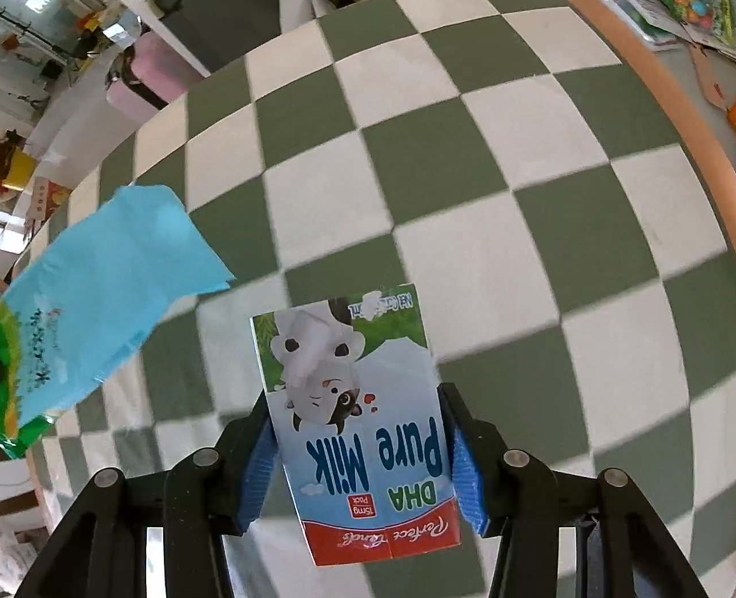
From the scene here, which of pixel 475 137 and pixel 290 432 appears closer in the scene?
pixel 290 432

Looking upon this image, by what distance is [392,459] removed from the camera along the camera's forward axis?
0.303 feet

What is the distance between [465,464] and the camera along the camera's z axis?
8.0cm

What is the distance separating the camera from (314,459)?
0.305 feet

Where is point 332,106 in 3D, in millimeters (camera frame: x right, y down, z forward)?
(-26, -144, 234)

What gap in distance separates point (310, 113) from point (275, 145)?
0.037 metres

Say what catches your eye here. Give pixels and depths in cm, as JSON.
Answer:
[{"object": "table", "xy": [477, 197], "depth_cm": 19.7}]

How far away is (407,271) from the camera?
0.202 metres

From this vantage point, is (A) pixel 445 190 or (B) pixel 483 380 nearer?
(B) pixel 483 380

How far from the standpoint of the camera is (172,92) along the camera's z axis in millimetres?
942

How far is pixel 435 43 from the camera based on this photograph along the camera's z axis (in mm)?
220

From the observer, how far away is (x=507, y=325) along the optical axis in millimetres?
183

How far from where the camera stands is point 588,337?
16.9 cm

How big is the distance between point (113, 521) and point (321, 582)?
0.205m

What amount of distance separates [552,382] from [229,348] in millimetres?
205

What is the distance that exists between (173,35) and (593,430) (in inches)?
45.51

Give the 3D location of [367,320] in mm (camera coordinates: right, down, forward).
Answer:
(0, 6, 101)
